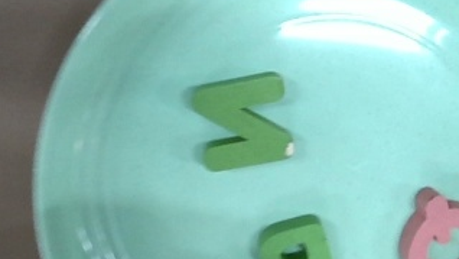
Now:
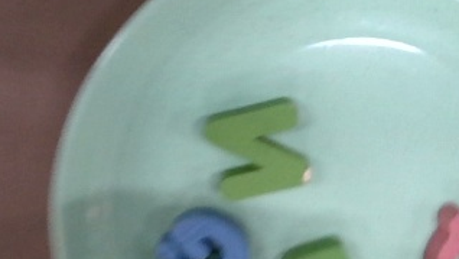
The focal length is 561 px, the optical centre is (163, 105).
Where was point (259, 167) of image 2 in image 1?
[242, 139]
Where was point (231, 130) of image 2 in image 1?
[216, 101]
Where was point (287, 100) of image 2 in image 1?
[275, 74]
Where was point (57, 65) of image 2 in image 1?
[50, 29]
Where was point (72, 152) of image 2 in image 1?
[60, 111]
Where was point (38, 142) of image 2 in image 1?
[26, 105]
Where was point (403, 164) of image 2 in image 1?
[384, 145]
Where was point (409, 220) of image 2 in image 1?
[387, 202]
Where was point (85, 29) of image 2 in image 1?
out of view
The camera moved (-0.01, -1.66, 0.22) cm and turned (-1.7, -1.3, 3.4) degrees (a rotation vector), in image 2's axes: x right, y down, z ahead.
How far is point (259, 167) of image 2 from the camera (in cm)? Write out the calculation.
Match in image 1: (242, 139)
Lens distortion: small
Without the rotation = (242, 139) rotated by (1.7, 1.3, -3.4) degrees = (256, 117)
Shift in y = 117 − 167 = -50 px
Pixels from centre = 117 − 105 = 12 px
Depth = (focal length × move down − pixels from centre × move ahead) ÷ shift = (561 × (-1.66) − 12 × 0.22) ÷ (-50) = (-931.26 − 2.64) ÷ (-50) = -933.9 ÷ (-50) = 18.7 cm
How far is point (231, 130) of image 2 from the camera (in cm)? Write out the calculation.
Match in image 1: (216, 101)
Lens distortion: small
Without the rotation = (216, 101) rotated by (1.7, 1.3, -3.4) degrees = (228, 81)
Shift in y = 81 − 130 = -49 px
Pixels from centre = 81 − 105 = -24 px
Depth = (focal length × move down − pixels from centre × move ahead) ÷ shift = (561 × (-1.66) − (-24) × 0.22) ÷ (-49) = (-931.26 − (-5.28)) ÷ (-49) = -925.98 ÷ (-49) = 18.9 cm
